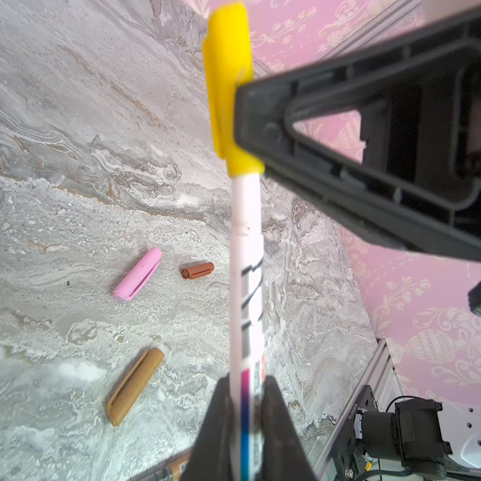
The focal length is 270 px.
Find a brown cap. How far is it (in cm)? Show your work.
Pixel: (191, 273)
Edges: (181, 275), (214, 267)
Apparent size = sqrt((214 - 181)^2 + (275 - 267)^2) = 34 px
Actual size: about 4.0 cm
Distance = focal length * actual size / apparent size = 270 * 4.0 / 34 = 31.8 cm
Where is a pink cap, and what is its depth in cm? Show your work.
Pixel: (135, 279)
Edges: (119, 298), (160, 250)
Apparent size = sqrt((160 - 119)^2 + (298 - 250)^2) = 63 px
Actual size: about 5.6 cm
Distance = focal length * actual size / apparent size = 270 * 5.6 / 63 = 24.0 cm
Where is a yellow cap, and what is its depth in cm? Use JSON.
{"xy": [226, 44], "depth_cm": 7.3}
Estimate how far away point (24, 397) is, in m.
0.175
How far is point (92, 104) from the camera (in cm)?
27.4
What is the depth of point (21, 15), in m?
0.245
